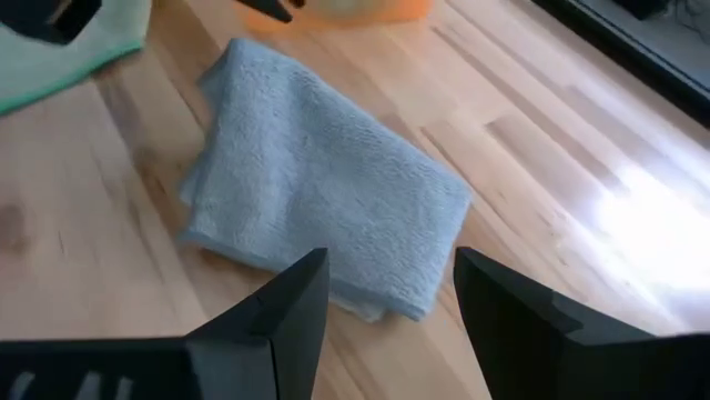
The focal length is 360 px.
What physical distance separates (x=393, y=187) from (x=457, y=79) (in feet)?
0.538

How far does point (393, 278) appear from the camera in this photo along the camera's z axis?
0.573 feet

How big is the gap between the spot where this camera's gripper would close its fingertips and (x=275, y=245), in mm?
89

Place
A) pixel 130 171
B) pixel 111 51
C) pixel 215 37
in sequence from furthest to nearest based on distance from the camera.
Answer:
pixel 215 37
pixel 111 51
pixel 130 171

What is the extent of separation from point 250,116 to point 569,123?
256 mm

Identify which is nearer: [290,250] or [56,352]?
[56,352]

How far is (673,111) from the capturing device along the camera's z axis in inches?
12.68

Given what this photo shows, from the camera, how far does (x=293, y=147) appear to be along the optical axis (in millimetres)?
187

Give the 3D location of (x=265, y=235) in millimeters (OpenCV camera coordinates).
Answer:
(-48, 17, 181)

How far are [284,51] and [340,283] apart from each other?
0.204 m

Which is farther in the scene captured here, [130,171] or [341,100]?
[130,171]

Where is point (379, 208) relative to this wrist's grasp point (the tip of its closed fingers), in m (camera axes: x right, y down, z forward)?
(-0.001, -0.015, 0.075)

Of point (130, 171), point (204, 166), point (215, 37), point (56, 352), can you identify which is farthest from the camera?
point (215, 37)

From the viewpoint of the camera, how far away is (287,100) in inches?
7.23

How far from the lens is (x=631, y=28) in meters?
0.359

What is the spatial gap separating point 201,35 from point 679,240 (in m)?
0.385

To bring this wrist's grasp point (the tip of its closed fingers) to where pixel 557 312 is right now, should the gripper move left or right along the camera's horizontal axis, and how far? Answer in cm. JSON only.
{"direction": "right", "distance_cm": 2.6}

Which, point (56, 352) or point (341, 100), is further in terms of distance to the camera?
point (341, 100)

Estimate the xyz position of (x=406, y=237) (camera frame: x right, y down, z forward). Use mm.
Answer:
(23, 18, 181)

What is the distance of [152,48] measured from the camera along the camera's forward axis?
0.271 m

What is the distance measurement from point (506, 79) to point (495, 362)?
0.947ft

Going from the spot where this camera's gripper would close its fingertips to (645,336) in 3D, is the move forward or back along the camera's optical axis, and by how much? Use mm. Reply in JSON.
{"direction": "back", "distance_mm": 49}

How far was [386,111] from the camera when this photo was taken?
0.887 feet

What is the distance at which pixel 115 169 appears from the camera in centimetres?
21.3

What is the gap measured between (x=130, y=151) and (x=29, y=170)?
0.172ft

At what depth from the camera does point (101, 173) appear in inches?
8.27

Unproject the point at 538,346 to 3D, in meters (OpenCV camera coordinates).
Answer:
(0.032, 0.026, 0.064)
